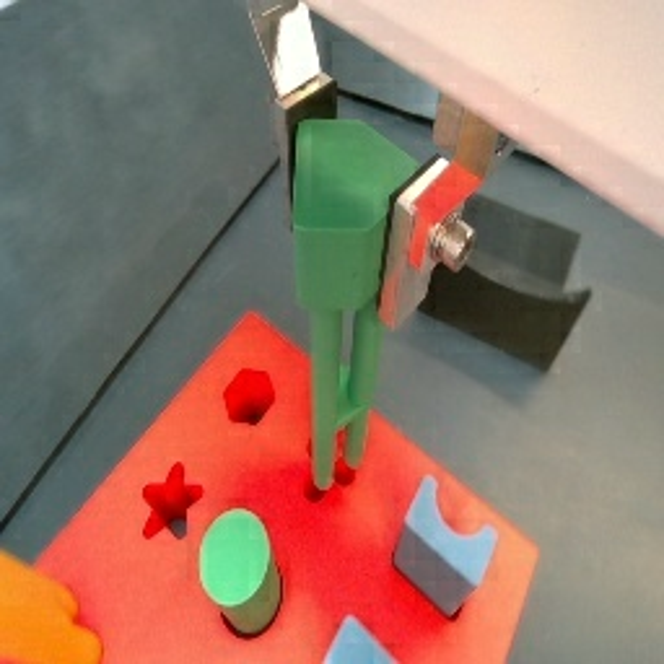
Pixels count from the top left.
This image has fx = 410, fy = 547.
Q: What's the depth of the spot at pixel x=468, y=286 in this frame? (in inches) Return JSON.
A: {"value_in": 13.2}
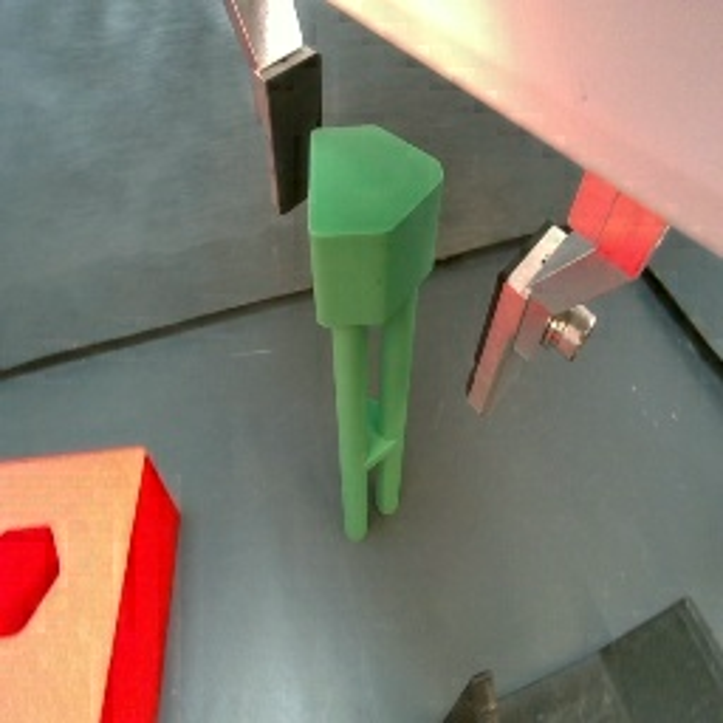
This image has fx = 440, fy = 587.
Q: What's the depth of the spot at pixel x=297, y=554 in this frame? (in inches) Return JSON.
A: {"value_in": 8.8}
